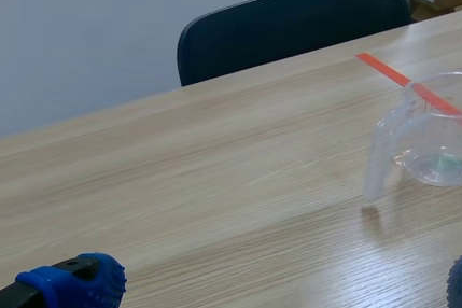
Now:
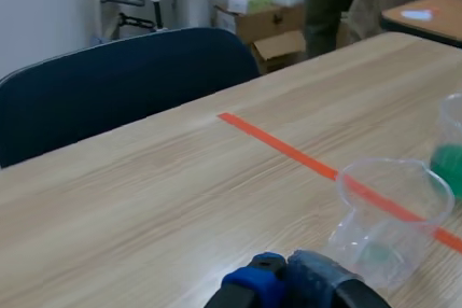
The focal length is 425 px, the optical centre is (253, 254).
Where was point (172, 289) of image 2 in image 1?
[270, 166]
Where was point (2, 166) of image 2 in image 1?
[183, 85]
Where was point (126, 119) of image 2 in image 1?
[281, 57]
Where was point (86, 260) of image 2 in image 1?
[219, 143]
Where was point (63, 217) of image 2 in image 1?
[212, 117]
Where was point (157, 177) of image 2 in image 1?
[288, 96]
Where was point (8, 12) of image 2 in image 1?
out of view
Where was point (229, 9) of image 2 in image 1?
out of view
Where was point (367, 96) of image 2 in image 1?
out of view
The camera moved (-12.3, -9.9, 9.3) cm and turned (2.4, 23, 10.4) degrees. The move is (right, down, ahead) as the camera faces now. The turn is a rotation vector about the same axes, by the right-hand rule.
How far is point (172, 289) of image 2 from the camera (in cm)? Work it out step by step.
Match in image 1: (270, 166)
Lens distortion: small
Without the rotation = (270, 166) rotated by (-2.4, -23, -10.4) degrees = (78, 193)
Disparity in y = 193 - 289 = -96 px
Pixels from centre = 193 - 254 = -61 px
Depth = (focal length × move down - pixels from centre × move ahead) / disparity = (425 × (-9.9) - (-61) × 9.3) / (-96) = (-4207.5 - (-567.3)) / (-96) = -3640.2 / (-96) = 37.9 cm
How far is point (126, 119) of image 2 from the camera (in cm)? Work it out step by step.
Match in image 1: (281, 57)
Lens distortion: small
Without the rotation = (281, 57) rotated by (-2.4, -23, -10.4) degrees = (69, 79)
Disparity in x = 69 - 126 = -57 px
Pixels from centre = 69 - 253 = -184 px
Depth = (focal length × move right - pixels from centre × move ahead) / disparity = (425 × (-12.3) - (-184) × 9.3) / (-57) = (-5227.5 - (-1711.2)) / (-57) = -3516.3 / (-57) = 61.7 cm
